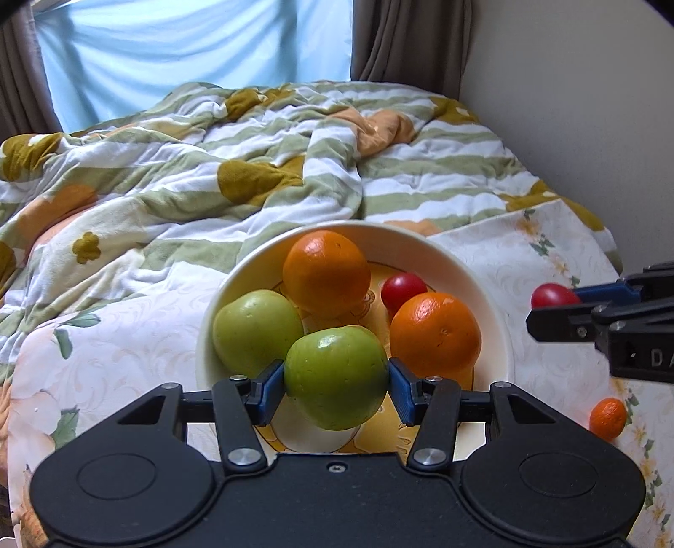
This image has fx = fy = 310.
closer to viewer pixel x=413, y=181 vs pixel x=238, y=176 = pixel x=238, y=176
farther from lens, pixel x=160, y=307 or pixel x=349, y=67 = pixel x=349, y=67
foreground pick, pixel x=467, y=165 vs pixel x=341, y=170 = pixel x=341, y=170
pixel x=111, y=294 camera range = 44.9 centimeters
